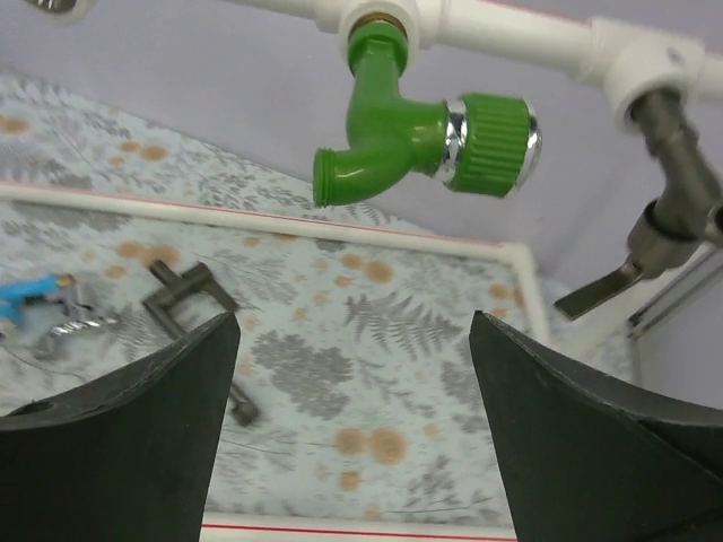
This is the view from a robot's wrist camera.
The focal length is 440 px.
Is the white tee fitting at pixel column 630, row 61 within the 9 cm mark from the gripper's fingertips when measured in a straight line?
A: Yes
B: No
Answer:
B
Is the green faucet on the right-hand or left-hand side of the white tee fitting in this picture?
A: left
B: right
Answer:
A
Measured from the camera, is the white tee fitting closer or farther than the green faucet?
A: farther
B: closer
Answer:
A
